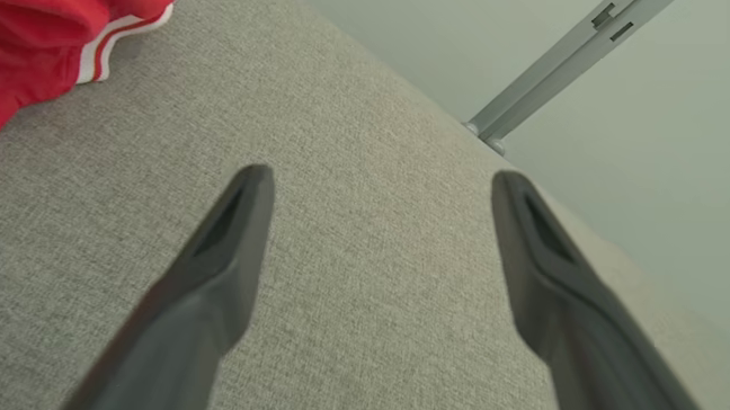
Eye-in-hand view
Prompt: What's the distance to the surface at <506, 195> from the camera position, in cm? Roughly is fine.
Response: 10 cm

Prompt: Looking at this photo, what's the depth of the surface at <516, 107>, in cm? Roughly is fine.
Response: 79 cm

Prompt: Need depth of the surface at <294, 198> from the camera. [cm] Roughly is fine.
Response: 27 cm

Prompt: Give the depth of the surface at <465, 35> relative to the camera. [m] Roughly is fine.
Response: 0.73 m

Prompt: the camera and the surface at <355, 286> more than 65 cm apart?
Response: no

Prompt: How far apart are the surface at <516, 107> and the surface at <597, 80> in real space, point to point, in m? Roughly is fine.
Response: 0.12 m

